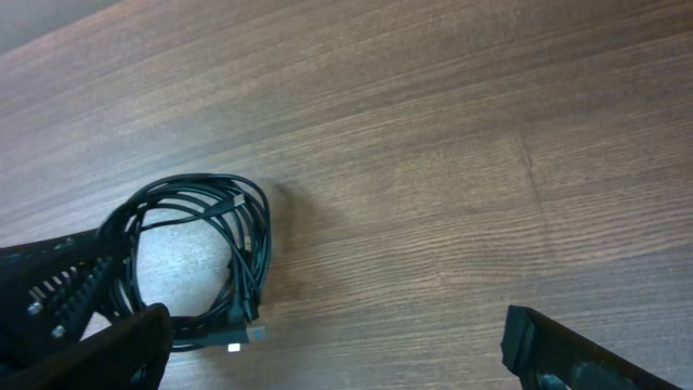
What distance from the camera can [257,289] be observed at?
0.246 m

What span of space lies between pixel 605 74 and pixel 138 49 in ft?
1.437

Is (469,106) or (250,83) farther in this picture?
(250,83)

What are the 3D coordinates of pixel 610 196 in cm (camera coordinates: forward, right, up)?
(22.9, 17.6, -0.2)

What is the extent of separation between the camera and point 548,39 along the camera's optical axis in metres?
0.266

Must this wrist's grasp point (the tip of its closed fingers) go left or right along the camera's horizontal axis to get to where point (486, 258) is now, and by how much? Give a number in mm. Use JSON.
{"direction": "right", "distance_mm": 98}

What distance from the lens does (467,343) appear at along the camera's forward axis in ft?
0.750

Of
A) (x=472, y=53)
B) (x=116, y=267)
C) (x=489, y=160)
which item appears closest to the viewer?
(x=116, y=267)

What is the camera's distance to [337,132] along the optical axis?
0.292m

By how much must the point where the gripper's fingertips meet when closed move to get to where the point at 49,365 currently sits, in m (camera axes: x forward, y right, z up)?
(-0.034, -0.051, 0.005)

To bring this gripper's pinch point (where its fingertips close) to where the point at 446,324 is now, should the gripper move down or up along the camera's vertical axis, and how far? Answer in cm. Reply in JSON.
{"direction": "down", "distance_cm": 5.2}

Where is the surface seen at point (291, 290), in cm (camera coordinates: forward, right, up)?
(26.8, -3.9, -7.4)

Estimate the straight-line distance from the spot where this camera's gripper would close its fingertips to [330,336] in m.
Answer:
0.171

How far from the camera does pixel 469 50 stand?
28.0 cm

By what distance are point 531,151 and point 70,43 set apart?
1.663ft

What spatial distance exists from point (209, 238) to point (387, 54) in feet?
0.713

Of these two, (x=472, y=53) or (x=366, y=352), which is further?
(x=472, y=53)

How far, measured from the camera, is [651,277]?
21.2 cm

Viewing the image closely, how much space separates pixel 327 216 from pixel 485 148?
0.422ft

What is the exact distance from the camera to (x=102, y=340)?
0.069 meters

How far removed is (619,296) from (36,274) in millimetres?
330

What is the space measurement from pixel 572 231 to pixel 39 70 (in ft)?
1.875

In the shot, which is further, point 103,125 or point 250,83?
point 103,125

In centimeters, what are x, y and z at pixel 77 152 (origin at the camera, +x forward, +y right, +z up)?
(36.4, -27.8, 4.4)

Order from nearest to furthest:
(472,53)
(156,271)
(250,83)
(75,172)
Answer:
(472,53), (156,271), (250,83), (75,172)

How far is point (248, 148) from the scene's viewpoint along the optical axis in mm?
310

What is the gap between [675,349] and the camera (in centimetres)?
20.1
